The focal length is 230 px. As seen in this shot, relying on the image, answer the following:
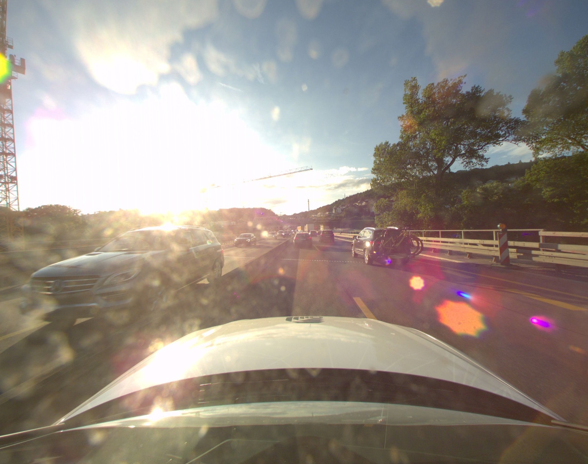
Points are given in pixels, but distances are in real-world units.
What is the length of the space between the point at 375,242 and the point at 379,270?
1098 mm

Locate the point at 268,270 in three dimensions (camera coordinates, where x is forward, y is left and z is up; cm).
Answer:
(919, 101, -150)

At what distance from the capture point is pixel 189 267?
5.61 metres

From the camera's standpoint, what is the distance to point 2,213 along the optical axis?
40150 millimetres

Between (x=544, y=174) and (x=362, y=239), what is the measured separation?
43.0 metres

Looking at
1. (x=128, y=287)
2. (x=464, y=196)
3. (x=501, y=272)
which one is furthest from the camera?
(x=464, y=196)

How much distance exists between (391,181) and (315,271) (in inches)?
1534

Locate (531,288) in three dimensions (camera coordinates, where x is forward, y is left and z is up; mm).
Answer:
(5290, -5663, -1339)

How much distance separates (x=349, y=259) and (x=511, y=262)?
243 inches

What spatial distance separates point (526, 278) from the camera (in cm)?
628

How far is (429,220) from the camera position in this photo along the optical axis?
3437 centimetres

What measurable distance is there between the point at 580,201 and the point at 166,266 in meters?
42.3

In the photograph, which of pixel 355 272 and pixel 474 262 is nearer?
pixel 355 272

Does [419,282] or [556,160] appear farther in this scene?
[556,160]

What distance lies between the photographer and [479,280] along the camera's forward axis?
6.27 m

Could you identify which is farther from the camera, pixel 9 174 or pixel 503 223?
pixel 9 174

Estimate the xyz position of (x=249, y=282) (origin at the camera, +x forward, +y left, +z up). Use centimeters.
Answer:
(661, 129, -142)

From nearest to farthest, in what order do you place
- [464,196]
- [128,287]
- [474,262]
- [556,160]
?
[128,287] < [474,262] < [556,160] < [464,196]

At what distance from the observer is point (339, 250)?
55.9 feet

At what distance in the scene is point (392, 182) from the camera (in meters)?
41.6

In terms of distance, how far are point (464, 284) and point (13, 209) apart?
210 ft

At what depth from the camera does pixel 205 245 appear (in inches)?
242

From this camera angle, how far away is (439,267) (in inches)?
333
